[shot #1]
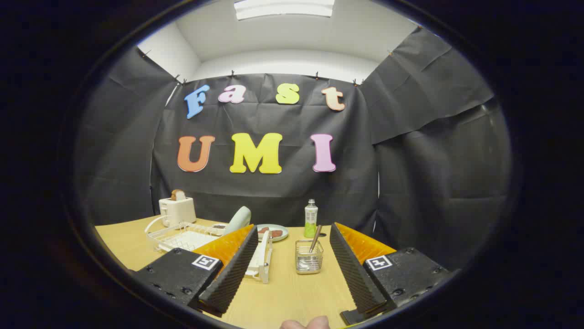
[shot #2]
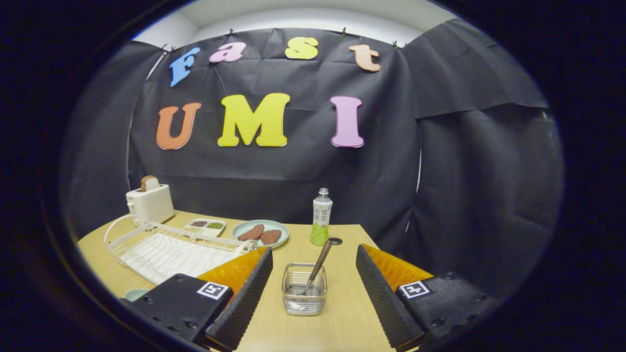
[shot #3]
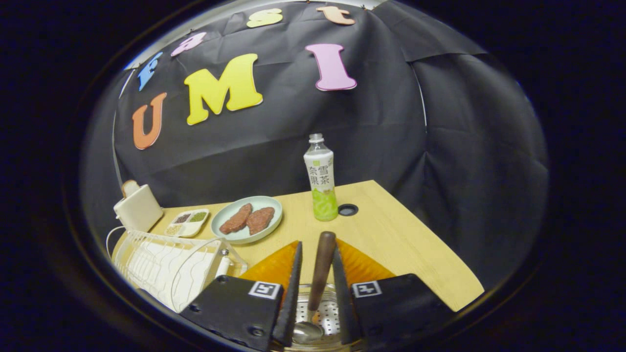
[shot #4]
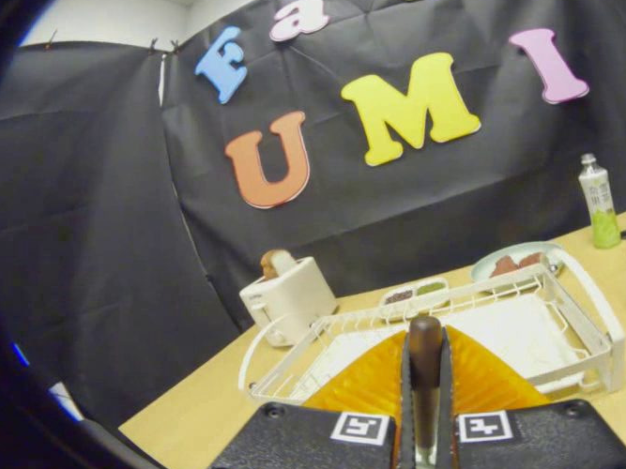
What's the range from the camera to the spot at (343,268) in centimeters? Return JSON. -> {"estimate_cm": 93.8}
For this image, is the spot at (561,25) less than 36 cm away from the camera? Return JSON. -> {"estimate": false}
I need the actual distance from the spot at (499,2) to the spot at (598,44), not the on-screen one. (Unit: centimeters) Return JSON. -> {"estimate_cm": 37.8}
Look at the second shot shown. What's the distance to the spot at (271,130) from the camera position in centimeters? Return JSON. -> {"estimate_cm": 77.7}
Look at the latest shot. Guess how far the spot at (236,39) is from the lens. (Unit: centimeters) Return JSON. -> {"estimate_cm": 93.2}
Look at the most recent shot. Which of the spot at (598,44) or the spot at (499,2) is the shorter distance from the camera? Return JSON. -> {"estimate": "spot at (598,44)"}
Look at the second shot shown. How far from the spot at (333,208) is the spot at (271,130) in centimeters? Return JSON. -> {"estimate_cm": 53.7}
